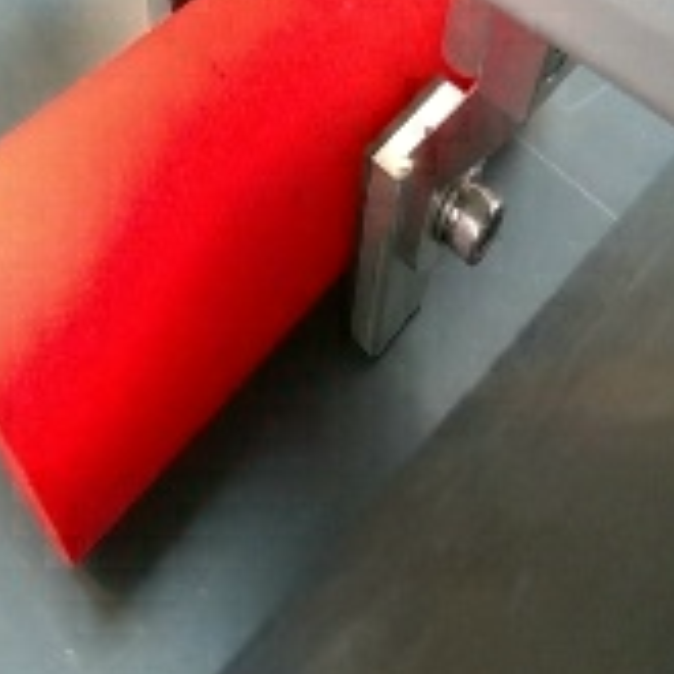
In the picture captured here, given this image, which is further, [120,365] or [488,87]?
[488,87]

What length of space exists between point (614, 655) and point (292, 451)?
2.74 inches

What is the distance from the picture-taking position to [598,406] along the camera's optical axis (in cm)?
10.2

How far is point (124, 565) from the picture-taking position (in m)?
0.11

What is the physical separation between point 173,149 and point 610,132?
12.3 cm

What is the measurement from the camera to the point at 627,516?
0.268 feet

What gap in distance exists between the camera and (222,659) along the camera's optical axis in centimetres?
10.7

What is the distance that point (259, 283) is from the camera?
0.12 m

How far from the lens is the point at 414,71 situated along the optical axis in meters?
0.13

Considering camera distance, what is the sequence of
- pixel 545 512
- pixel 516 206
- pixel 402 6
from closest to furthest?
pixel 545 512 < pixel 402 6 < pixel 516 206

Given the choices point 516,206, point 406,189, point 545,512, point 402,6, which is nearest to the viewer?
point 545,512

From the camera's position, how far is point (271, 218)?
4.52 inches

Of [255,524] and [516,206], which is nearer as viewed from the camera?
[255,524]

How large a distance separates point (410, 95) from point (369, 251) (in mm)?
26

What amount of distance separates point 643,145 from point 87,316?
14.7 centimetres

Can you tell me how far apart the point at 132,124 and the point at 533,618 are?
3.32 inches

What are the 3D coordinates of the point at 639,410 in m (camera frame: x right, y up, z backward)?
(0.043, -0.008, -0.096)

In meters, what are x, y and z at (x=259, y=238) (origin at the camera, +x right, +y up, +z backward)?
(-0.014, 0.013, -0.114)

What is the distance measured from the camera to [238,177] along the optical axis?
0.11m

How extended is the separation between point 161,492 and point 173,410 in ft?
0.06

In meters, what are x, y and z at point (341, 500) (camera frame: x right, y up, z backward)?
(0.001, -0.023, -0.123)

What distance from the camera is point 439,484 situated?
4.28 inches
